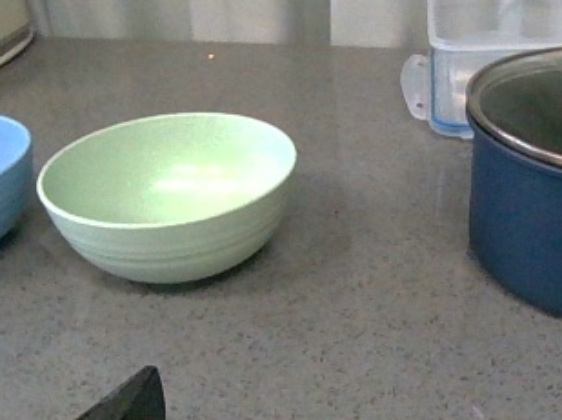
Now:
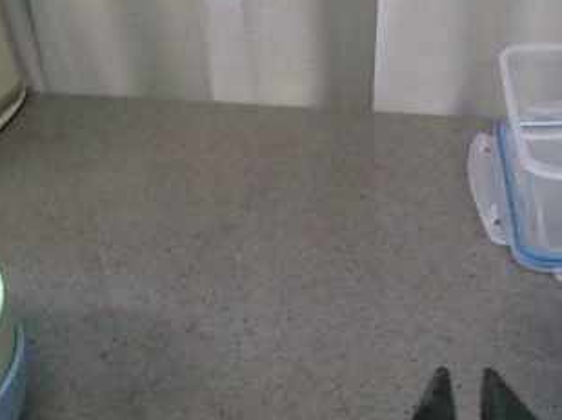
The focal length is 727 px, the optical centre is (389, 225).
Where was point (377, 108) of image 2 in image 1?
[333, 43]
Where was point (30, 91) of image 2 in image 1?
[36, 34]
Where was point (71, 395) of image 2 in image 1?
hidden
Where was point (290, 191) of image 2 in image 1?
[253, 95]
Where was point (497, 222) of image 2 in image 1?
[419, 105]
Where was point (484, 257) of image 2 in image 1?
[407, 130]
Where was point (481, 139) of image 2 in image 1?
[415, 57]
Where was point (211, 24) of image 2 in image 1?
out of view
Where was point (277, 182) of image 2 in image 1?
[243, 90]
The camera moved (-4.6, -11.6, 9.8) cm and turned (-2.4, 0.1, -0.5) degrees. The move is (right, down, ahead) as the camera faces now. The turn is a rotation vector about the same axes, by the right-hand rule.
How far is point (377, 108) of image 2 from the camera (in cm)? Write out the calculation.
Same point in image 1: (333, 43)
Lens distortion: small
With the camera's turn undone = (333, 43) rotated by (2.4, -0.1, 0.5) degrees = (333, 10)
Disparity in y = 10 - 108 = -98 px
Pixels from centre = 10 - 225 = -215 px
Depth = (focal length * move down - pixels from centre * move ahead) / disparity = (727 * (-11.6) - (-215) * 9.8) / (-98) = (-8433.2 - (-2107)) / (-98) = -6326.2 / (-98) = 64.6 cm
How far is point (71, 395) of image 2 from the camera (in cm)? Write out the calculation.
Same point in image 1: hidden, so can't triangulate
Depth by eye ~ 36.2 cm
